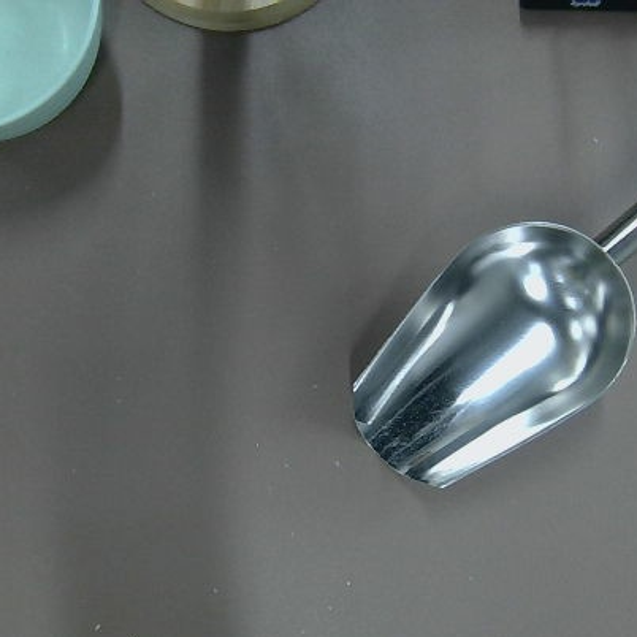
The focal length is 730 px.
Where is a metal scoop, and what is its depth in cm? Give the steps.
Pixel: (517, 339)
Opposite edges: (530, 224), (619, 372)
Size in pixels = sqrt((619 - 530)**2 + (372 - 224)**2) = 173 px
Real size ~ 8.4 cm
Distance from the camera = focal length * real size / size in pixels = 730 * 8.4 / 173 = 35.4 cm
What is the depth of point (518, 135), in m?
0.403
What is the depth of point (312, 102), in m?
0.403
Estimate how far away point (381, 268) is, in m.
0.398
